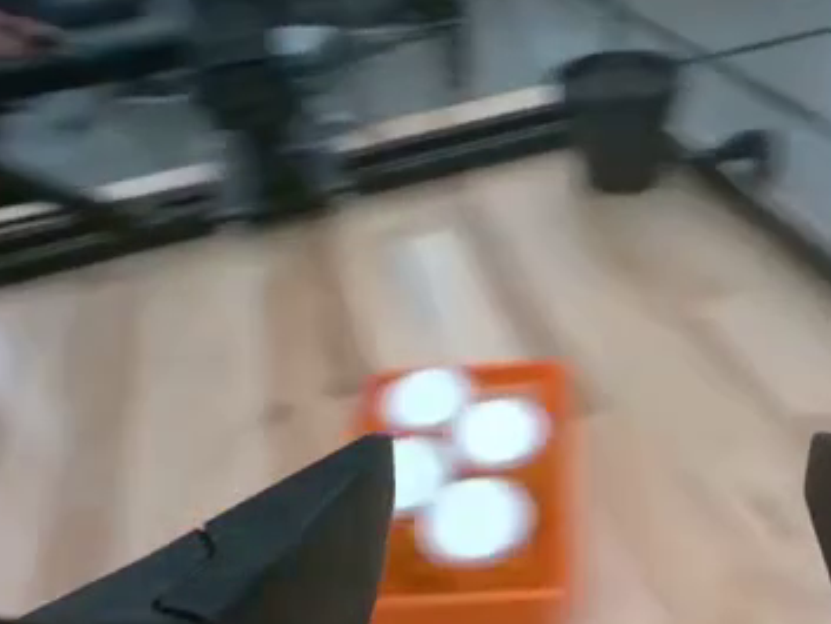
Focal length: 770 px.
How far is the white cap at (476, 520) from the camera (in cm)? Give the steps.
Real span ≈ 4.1 cm
Endpoints: (476, 479), (476, 566)
Apparent span = 566 - 479 = 87 px
Depth = focal length * real span / apparent span = 770 * 4.1 / 87 = 36.3 cm
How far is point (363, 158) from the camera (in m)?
0.789
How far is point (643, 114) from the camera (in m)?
0.654
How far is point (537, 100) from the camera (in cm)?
87.9
